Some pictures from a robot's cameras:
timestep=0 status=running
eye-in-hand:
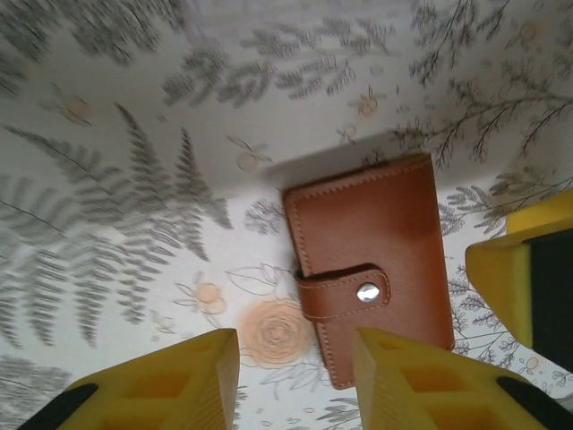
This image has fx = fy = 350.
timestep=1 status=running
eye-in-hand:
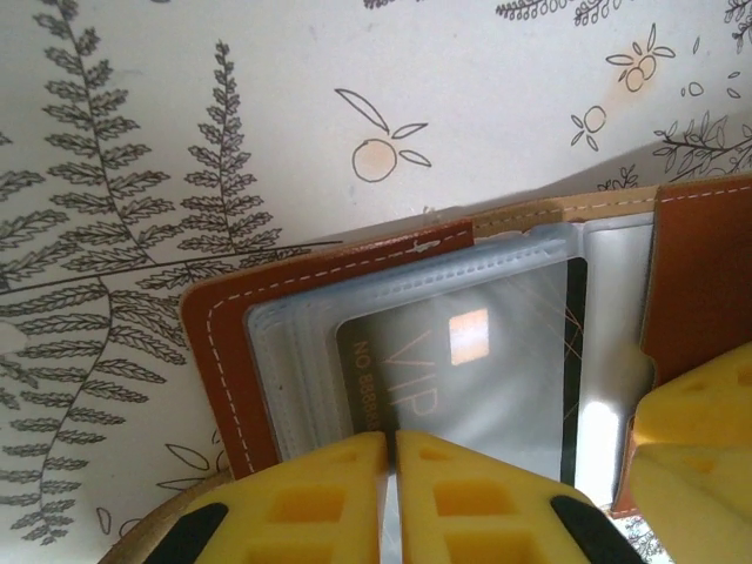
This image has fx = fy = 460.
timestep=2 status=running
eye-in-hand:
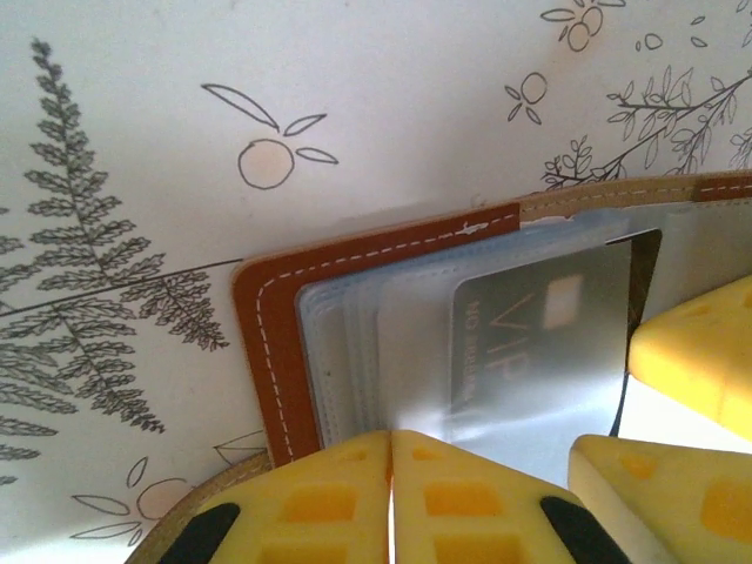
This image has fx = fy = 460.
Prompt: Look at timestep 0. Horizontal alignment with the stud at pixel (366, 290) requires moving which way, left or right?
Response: Right.

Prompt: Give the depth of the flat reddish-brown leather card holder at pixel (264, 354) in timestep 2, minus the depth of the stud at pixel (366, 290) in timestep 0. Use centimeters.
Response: -8.1 centimetres.

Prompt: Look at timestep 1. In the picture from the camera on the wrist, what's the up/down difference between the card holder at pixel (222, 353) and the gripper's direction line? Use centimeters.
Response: Up 2.5 centimetres.

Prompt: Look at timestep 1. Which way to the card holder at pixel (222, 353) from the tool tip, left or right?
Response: Left.

